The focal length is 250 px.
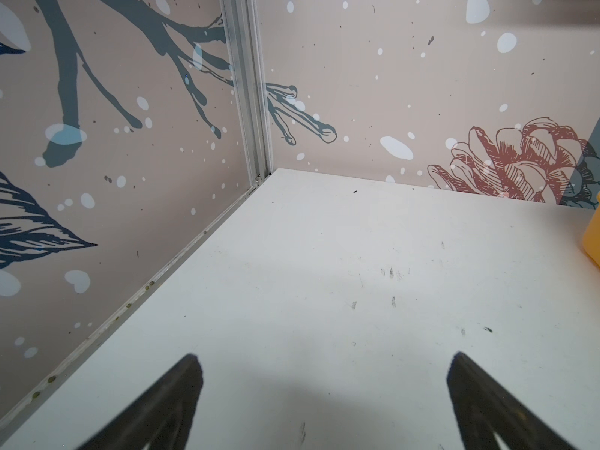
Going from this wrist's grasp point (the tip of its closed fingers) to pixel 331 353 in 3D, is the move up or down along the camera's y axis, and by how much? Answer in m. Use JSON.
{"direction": "down", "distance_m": 0.051}

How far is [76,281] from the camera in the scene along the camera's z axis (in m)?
0.279

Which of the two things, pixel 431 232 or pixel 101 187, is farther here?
pixel 431 232

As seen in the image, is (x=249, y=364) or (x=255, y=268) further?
(x=255, y=268)

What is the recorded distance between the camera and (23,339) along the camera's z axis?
0.249 m

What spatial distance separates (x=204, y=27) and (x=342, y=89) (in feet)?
0.736

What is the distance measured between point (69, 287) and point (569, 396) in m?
0.441

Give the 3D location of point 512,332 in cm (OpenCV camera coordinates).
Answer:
(18.9, 8.9, 20.9)

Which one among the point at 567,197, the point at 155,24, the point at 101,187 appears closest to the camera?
the point at 101,187

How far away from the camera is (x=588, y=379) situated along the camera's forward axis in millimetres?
175

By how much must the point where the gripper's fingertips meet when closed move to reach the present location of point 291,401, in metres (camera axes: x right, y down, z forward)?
(-0.013, 0.071, 0.093)

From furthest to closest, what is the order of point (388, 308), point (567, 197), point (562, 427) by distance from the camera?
point (567, 197), point (388, 308), point (562, 427)

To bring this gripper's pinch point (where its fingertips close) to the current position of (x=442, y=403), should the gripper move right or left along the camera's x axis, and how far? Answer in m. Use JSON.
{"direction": "right", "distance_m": 0.095}

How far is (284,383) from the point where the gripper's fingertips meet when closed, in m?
0.123

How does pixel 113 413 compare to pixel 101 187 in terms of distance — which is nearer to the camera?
pixel 113 413

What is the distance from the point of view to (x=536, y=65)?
326 mm

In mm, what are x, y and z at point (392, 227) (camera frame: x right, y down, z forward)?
(130, 3, 341)

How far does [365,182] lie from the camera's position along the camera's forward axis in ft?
1.473

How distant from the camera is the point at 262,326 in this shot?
238 mm

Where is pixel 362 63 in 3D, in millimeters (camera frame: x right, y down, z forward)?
(103, -248, 402)

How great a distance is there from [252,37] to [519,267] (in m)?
0.494

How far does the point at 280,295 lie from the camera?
263mm

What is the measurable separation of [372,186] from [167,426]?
408 millimetres

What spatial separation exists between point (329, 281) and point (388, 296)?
6.3 cm

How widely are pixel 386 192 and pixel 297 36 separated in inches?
11.11

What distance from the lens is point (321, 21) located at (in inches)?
15.49

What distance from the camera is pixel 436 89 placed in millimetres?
383
